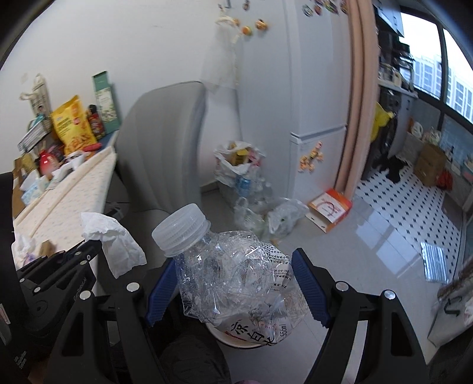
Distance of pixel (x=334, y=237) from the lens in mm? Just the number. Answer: 1006
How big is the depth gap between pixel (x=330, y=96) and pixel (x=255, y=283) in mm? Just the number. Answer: 583
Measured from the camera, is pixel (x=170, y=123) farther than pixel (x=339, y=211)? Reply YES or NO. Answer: NO
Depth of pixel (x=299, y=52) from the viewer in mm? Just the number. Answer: 483
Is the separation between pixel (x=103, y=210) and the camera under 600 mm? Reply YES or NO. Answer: YES
